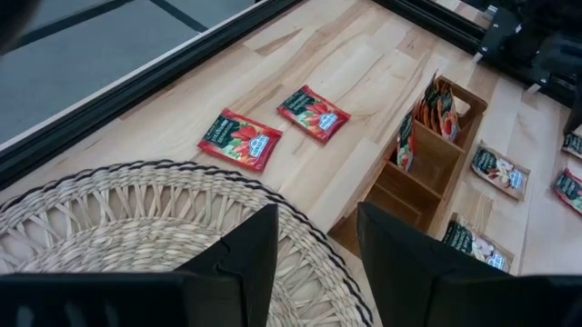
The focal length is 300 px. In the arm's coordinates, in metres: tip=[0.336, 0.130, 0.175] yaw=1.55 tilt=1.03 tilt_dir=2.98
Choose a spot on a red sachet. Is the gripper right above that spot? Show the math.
Red sachet: at (239, 140)
Going straight down, the gripper lands at: (261, 314)
Offset right in the picture ≈ -0.038 m
Offset up in the picture ≈ 0.170 m
Picture right, in the arm's axes = (cos(yaw), sin(yaw)) = (cos(1.55), sin(1.55)) = (0.021, 1.000)
Picture up, in the arm's axes = (-sin(yaw), cos(yaw)) = (-1.000, 0.021)
Move = offset right × picture right + offset up × picture up = -0.038 × (0.021, 1.000) + 0.170 × (-1.000, 0.021) = (-0.171, -0.034) m
Target = tip + move = (0.336, 0.130) + (-0.171, -0.034) = (0.165, 0.096) m
Distance to move = √((-0.171)² + (-0.034)²) = 0.174 m
Lined up (within 0.02 m)? 0.174 ≥ 0.02, so no
